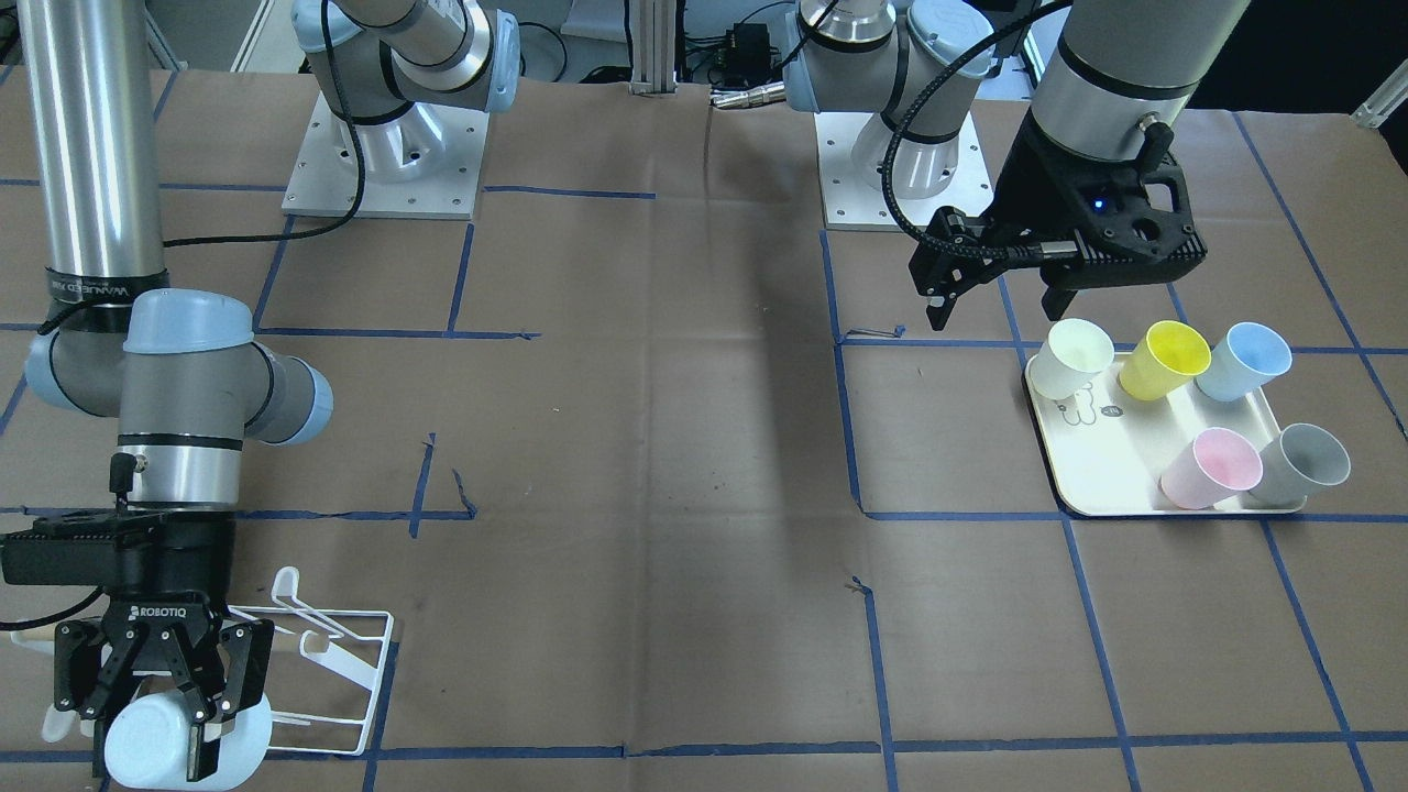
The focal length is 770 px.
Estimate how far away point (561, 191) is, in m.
1.087
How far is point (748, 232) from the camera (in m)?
1.067
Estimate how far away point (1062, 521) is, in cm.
87.1
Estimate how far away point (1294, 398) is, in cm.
97.5
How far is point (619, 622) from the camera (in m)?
0.798
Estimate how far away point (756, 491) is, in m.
0.875
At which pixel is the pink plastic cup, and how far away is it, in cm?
(1219, 464), 87.5 cm
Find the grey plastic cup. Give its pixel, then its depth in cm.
(1301, 459), 87.9 cm
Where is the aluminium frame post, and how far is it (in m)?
(653, 23), 1.090 m
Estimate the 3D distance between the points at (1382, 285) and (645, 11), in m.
1.113
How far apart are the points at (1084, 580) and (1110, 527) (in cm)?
7.8
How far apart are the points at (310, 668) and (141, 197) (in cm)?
45.1
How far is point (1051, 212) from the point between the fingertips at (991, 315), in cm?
13.7
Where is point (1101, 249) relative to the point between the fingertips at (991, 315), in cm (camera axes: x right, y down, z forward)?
-0.8, -1.5, -17.9
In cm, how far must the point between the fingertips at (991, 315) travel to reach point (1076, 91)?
20.7
